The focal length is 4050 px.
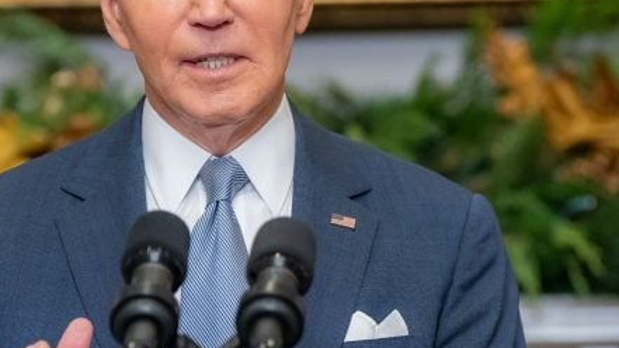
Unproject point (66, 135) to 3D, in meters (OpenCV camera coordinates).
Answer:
(-0.62, -0.10, 10.28)

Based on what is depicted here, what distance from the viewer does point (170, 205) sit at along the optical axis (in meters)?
5.54

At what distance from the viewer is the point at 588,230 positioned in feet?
32.1

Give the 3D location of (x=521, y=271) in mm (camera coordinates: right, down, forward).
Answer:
(502, 231, 9605)

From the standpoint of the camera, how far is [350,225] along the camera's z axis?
5510 millimetres

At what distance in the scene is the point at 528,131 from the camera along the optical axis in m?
9.94

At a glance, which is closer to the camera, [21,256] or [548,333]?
[21,256]

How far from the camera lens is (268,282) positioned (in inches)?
159

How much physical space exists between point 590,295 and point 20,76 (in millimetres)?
2098

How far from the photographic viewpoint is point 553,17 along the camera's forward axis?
1072 cm

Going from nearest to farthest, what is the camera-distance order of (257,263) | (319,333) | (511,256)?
(257,263), (319,333), (511,256)

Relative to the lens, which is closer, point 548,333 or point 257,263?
point 257,263

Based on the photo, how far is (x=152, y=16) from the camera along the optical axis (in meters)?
5.34

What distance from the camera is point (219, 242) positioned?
540cm

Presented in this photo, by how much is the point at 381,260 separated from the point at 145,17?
47cm

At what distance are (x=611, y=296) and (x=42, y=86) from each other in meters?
1.88

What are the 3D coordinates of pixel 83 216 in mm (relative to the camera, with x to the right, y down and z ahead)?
(-310, 59, 5541)

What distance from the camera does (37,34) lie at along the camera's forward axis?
35.9 ft

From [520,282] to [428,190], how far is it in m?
3.97

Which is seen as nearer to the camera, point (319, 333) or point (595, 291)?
point (319, 333)

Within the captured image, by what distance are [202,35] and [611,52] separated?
19.4ft

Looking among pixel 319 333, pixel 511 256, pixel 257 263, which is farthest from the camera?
pixel 511 256

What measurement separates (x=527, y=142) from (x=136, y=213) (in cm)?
447
